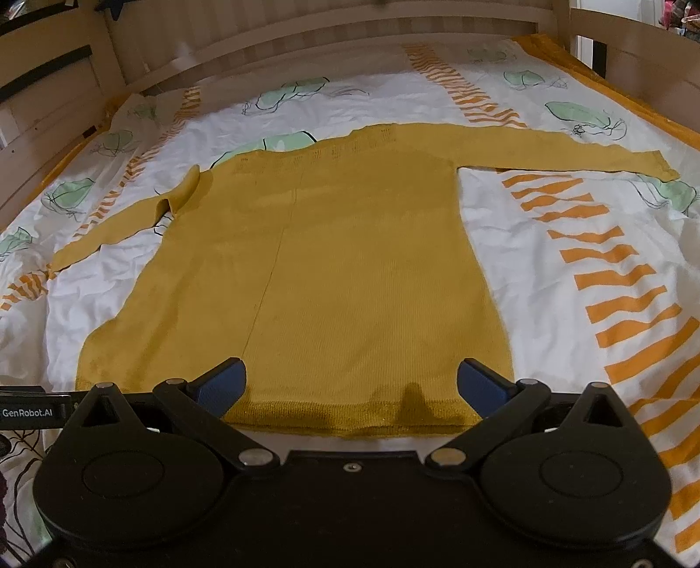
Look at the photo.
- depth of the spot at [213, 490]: 0.045 m
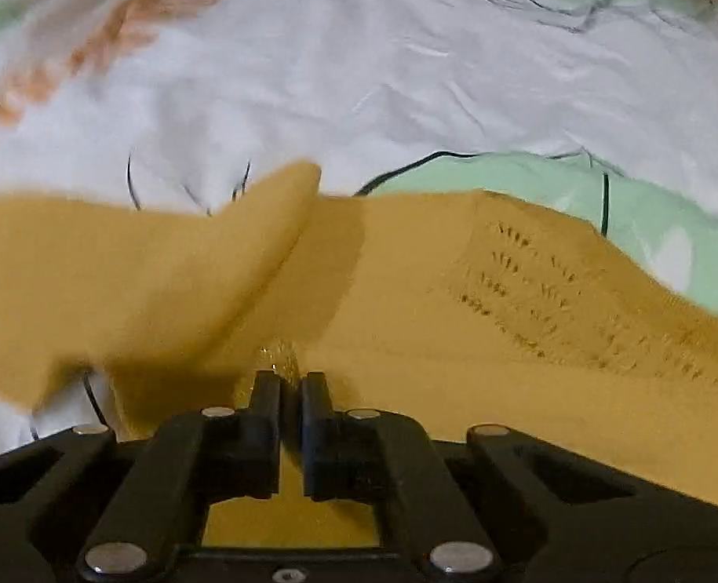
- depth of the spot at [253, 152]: 0.307 m
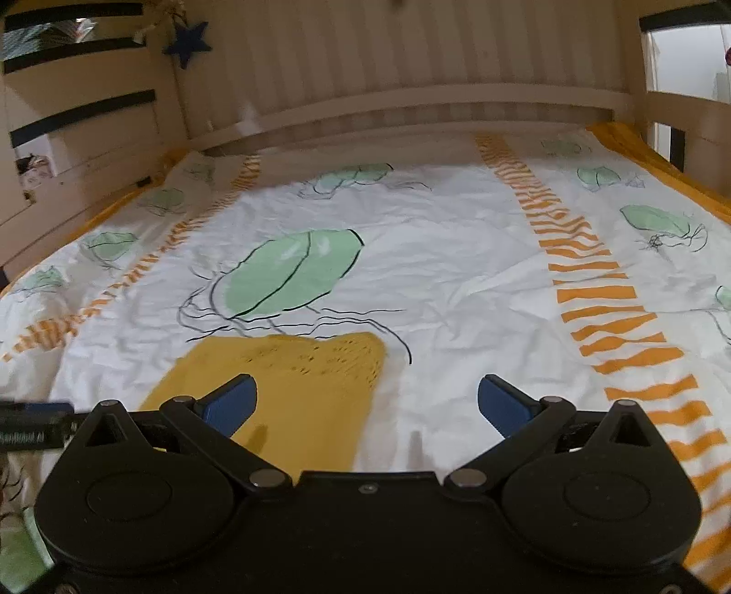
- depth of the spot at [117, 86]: 0.845 m
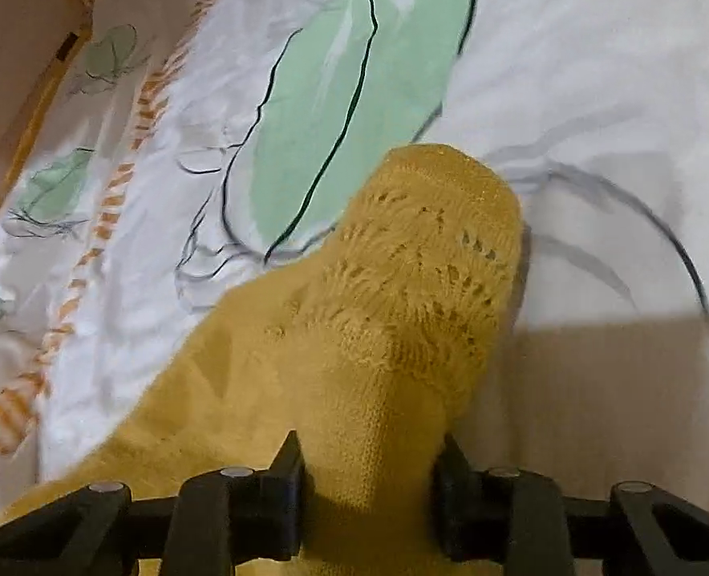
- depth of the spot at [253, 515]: 0.092 m
